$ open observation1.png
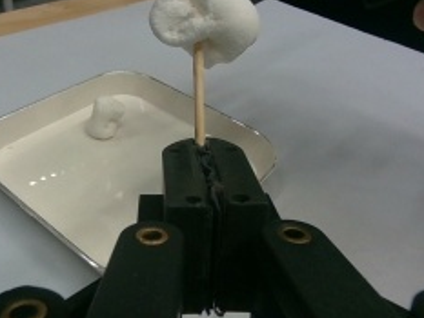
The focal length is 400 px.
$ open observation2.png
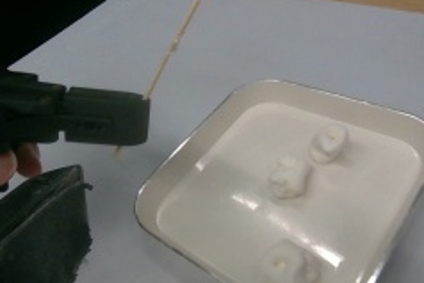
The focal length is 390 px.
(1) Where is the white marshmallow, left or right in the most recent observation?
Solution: right
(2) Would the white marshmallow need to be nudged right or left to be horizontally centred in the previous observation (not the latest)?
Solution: right
